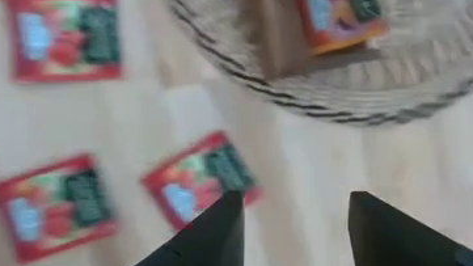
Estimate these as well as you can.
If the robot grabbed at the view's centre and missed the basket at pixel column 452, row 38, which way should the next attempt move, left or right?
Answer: right
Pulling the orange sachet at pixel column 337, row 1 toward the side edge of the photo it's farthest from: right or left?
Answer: left
